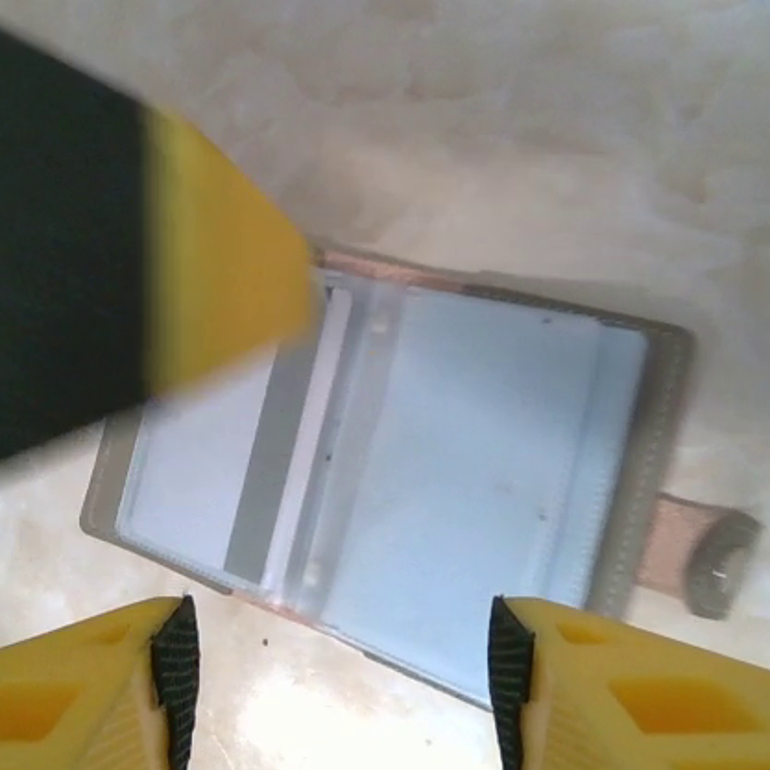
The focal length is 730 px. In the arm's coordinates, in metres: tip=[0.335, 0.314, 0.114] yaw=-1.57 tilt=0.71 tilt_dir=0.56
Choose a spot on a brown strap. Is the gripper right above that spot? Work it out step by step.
Brown strap: pixel (700, 554)
Going straight down, the gripper lands at: (499, 550)
Error right in the image ~ 0.045 m
Error up in the image ~ 0.000 m
Image right, in the arm's axes = (cos(yaw), sin(yaw)) = (cos(-1.57), sin(-1.57)) = (0.001, -1.000)
Image up, in the arm's axes = (-sin(yaw), cos(yaw)) = (1.000, 0.001)
Move = error right * image right + error up * image up = 0.045 * (0.001, -1.000) + 0.000 * (1.000, 0.001) = (0.000, -0.045) m
Goal = tip + move = (0.335, 0.314) + (0.000, -0.045) = (0.335, 0.269) m
Length of the move = sqrt(0.000**2 + (-0.045)**2) = 0.045 m
Lined up (within 0.02 m)? 0.045 >= 0.02, so no
